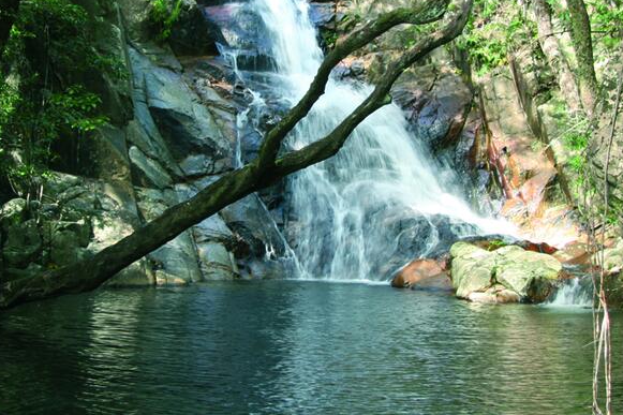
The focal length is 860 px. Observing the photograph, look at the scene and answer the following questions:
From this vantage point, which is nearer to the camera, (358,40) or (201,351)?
(358,40)

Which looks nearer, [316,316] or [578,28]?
[578,28]

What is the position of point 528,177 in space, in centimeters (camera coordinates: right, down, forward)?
(588, -82, 2337)

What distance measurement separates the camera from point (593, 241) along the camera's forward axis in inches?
185

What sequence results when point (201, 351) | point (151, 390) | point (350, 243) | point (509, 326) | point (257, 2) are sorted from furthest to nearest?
point (257, 2) > point (350, 243) > point (509, 326) > point (201, 351) > point (151, 390)

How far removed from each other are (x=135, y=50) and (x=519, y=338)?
15445mm

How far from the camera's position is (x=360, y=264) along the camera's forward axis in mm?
20402

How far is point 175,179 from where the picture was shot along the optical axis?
2059 cm

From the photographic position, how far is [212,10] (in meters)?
26.2

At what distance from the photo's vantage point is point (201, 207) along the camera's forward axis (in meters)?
7.97

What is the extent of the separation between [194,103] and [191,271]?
6698 mm

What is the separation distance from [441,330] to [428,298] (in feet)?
15.1

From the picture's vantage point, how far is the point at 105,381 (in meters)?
7.20

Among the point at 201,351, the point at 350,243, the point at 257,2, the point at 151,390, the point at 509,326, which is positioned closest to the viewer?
the point at 151,390

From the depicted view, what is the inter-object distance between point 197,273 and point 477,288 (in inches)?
221

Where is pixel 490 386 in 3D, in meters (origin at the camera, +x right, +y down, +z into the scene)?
(1.53, 1.52, 7.46)

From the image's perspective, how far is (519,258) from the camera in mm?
16426

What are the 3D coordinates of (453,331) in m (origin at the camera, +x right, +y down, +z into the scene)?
(1.76, 1.54, 10.84)

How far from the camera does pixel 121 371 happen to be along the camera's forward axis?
761cm

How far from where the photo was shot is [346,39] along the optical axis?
23.1 feet

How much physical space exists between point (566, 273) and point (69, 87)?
32.1 feet

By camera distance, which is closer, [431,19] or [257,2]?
[431,19]

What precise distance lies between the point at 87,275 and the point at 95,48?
36.1 ft
